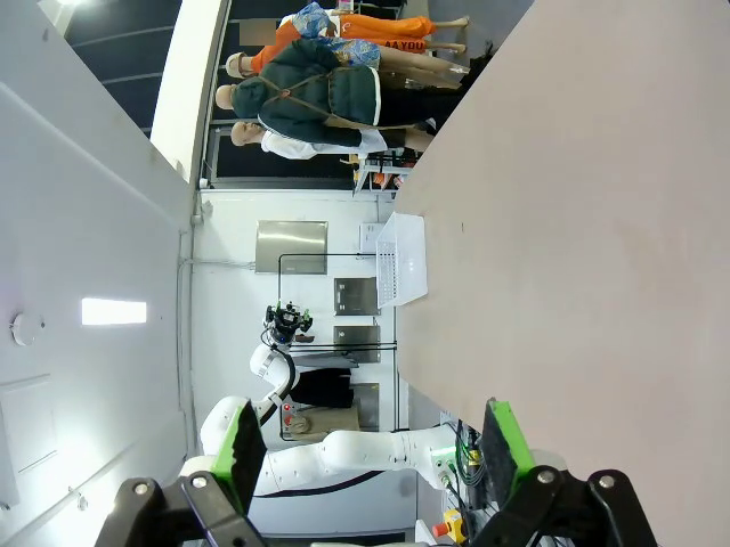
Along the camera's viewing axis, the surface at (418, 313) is 103.3cm out.
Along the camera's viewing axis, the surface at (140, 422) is 276.6cm out.
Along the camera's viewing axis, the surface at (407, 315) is 114.2cm out.
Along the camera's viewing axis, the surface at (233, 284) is 405.0cm out.
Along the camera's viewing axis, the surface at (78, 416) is 190.2cm out.
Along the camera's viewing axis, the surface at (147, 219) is 288.8cm out.
